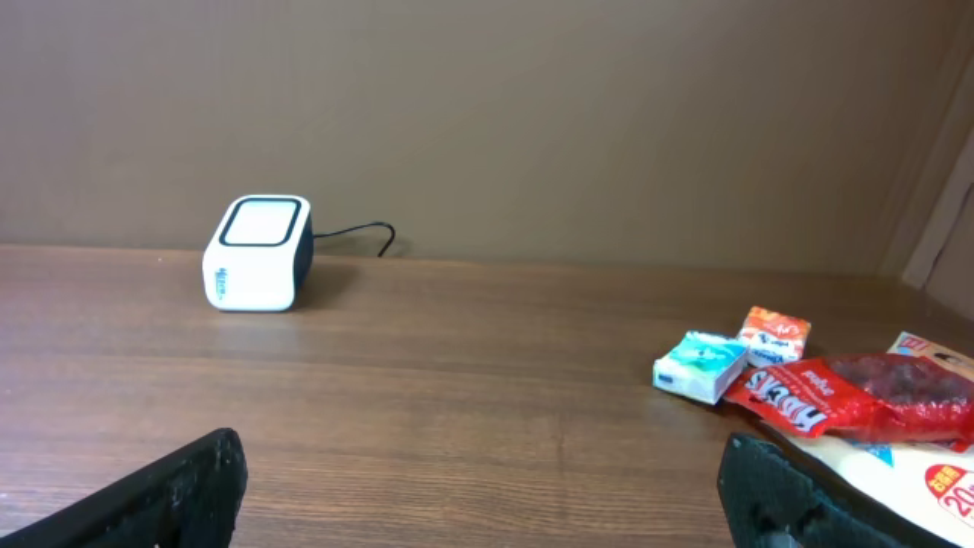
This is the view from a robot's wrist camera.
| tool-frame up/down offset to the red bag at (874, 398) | down: 13.7 centimeters |
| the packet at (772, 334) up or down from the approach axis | down |
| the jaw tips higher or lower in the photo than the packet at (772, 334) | lower |
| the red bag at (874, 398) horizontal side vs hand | right |
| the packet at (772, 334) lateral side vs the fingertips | right |
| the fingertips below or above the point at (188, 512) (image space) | above |
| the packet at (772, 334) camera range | 45.2 centimeters |
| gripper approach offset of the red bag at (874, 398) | 18.8 centimeters |
